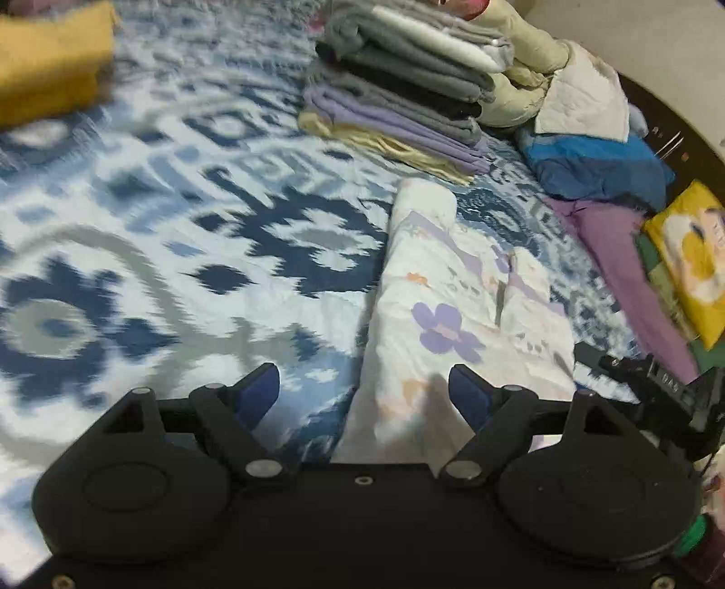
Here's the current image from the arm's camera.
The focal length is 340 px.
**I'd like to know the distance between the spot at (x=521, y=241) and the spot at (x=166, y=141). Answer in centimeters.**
Just about 46.4 cm.

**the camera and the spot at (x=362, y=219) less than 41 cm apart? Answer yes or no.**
yes

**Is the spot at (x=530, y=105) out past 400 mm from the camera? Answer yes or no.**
yes

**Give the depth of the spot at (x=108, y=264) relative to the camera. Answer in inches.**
The camera is 6.2 in from the spot at (x=108, y=264).

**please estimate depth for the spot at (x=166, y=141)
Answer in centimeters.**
23.9 cm.

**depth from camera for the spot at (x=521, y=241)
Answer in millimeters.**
The depth is 457 mm.

